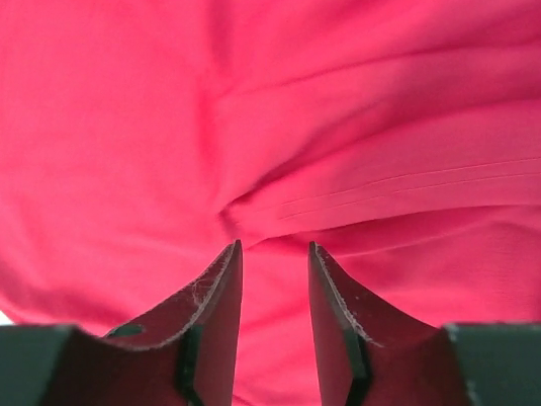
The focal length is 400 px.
Estimate the camera's range to the spot at pixel (x=158, y=128).
0.192 meters.
Give me the range from the camera to the spot at pixel (x=187, y=68).
0.179 meters.
which of the spot at pixel (x=57, y=111) and the spot at pixel (x=540, y=66) does the camera see from farther away
The spot at pixel (x=57, y=111).
